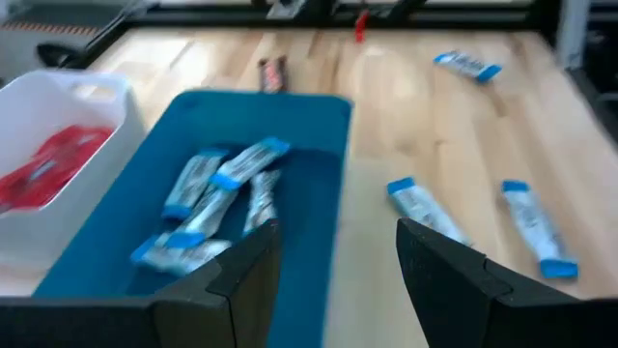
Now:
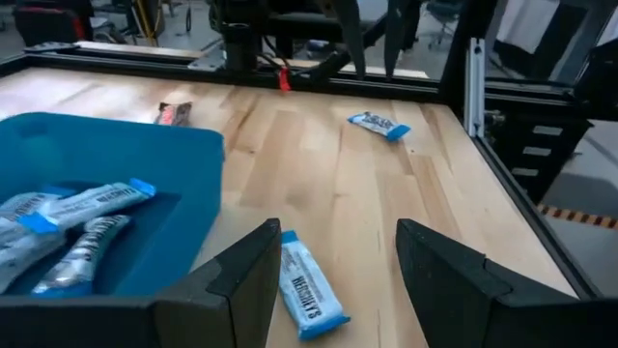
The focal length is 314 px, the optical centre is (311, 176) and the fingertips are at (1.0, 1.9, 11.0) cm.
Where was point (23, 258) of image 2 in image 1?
[223, 206]
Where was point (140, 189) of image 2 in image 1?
[278, 147]
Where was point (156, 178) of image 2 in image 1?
[288, 137]
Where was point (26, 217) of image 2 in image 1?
[216, 178]
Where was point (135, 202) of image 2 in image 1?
[276, 158]
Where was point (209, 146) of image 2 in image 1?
[336, 111]
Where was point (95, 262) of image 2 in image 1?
[276, 207]
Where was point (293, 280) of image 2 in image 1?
[423, 217]
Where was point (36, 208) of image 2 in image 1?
[211, 168]
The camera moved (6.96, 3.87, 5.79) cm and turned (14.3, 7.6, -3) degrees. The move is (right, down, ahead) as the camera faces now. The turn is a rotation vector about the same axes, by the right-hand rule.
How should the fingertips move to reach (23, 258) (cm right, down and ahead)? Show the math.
In image 1: (223, 206)
Lens distortion: small
Without the rotation = (223, 206) rotated by (-14.3, -7.6, 3) degrees = (165, 286)
Parallax in x = 165 - 23 = 142 px
Pixels from centre = 165 - 311 = -146 px
Depth = (focal length · move right - pixels from centre · move ahead) / parallax = (314 · 6.96 - (-146) · 5.79) / 142 = (2185.44 - (-845.34)) / 142 = 3030.78 / 142 = 21.3 cm
Right of the camera ≈ -19.8 cm
Down from the camera ≈ 5.6 cm
From the fingertips = (right, down, depth) - fingertips = (-19.8, 5.6, 21.3) - (1.0, 1.9, 11.0) = (-20.8, 3.7, 10.3) cm
Between the fingers? no
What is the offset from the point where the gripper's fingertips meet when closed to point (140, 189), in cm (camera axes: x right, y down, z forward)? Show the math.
In image 1: (278, 147)
Lens distortion: small
Without the rotation = (278, 147) rotated by (-14.3, -7.6, 3) degrees = (234, 223)
Parallax in x = 234 - 140 = 94 px
Pixels from centre = 234 - 311 = -77 px
Depth = (focal length · move right - pixels from centre · move ahead) / parallax = (314 · 6.96 - (-77) · 5.79) / 94 = (2185.44 - (-445.83)) / 94 = 2631.27 / 94 = 28.0 cm
Right of the camera ≈ -15.4 cm
Down from the camera ≈ 1.2 cm
From the fingertips = (right, down, depth) - fingertips = (-15.4, 1.2, 28.0) - (1.0, 1.9, 11.0) = (-16.4, -0.7, 17.0) cm
Between the fingers? no
